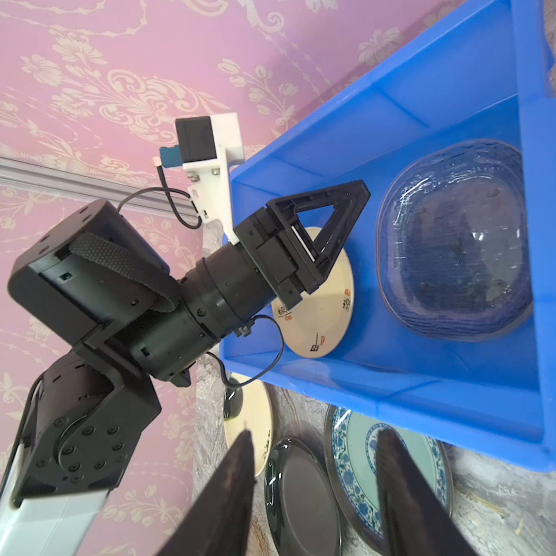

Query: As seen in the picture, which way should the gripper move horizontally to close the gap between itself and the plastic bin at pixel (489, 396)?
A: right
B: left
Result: A
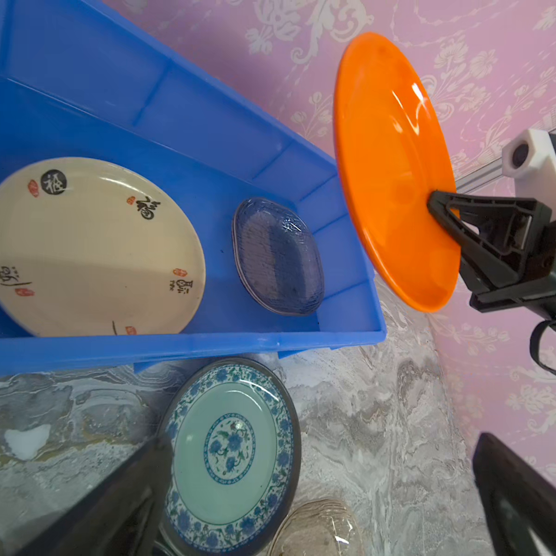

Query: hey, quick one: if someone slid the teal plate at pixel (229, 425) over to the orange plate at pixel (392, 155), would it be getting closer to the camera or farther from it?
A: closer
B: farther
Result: A
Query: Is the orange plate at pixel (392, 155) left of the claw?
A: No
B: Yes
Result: A
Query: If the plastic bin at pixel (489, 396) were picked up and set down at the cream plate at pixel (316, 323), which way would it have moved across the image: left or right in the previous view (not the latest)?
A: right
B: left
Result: B
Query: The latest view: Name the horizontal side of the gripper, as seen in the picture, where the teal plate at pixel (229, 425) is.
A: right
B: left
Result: B
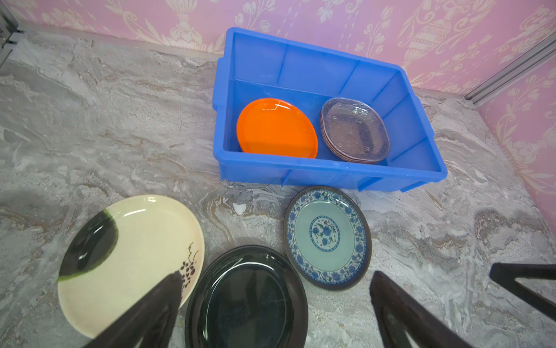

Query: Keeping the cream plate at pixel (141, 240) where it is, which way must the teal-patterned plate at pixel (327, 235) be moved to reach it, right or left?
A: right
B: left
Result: B
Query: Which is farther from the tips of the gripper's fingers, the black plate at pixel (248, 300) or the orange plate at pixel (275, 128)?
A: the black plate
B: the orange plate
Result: B
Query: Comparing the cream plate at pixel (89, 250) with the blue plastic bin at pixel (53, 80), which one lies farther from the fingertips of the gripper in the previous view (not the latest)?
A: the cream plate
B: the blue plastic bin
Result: B
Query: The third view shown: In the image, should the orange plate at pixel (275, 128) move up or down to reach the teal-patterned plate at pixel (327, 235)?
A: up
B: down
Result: B
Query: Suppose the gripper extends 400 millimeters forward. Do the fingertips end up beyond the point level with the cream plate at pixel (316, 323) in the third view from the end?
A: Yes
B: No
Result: A
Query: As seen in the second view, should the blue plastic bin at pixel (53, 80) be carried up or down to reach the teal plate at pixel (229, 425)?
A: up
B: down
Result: B
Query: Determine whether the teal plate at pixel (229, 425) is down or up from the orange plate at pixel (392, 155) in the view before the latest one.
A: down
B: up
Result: A
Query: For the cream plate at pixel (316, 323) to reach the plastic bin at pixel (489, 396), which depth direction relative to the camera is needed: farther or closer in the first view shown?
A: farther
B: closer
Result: B
